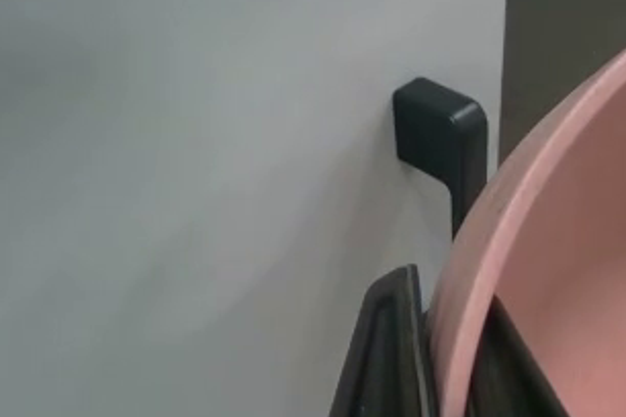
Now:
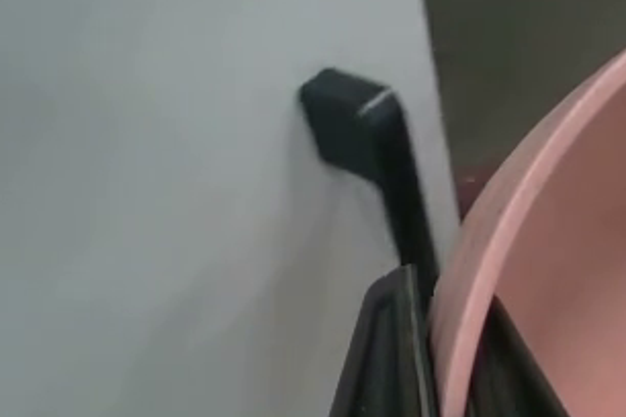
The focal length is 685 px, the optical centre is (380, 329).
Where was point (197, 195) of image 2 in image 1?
[292, 175]
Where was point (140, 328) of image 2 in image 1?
[221, 291]
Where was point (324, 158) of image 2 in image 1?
[401, 159]
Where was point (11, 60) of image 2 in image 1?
[176, 28]
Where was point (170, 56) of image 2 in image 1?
[299, 46]
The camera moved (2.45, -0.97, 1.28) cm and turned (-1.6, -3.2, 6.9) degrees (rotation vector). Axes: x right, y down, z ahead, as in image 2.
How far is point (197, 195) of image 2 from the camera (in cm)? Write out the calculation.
In image 1: (292, 175)
Lens distortion: small
With the camera's turn undone = (292, 175) rotated by (1.6, 3.2, -6.9) degrees = (311, 165)
Shift in x = 311 - 197 = 114 px
Pixels from centre = 311 - 380 = -69 px
Depth = (focal length × move right - pixels from centre × move ahead) / shift = (685 × 2.45 - (-69) × 1.28) / 114 = (1678.25 - (-88.32)) / 114 = 1766.57 / 114 = 15.5 cm
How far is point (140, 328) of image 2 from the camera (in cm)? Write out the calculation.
In image 1: (221, 291)
Lens distortion: small
With the camera's turn undone = (221, 291) rotated by (1.6, 3.2, -6.9) degrees = (256, 289)
Shift in x = 256 - 140 = 116 px
Pixels from centre = 256 - 380 = -124 px
Depth = (focal length × move right - pixels from centre × move ahead) / shift = (685 × 2.45 - (-124) × 1.28) / 116 = (1678.25 - (-158.72)) / 116 = 1836.97 / 116 = 15.8 cm
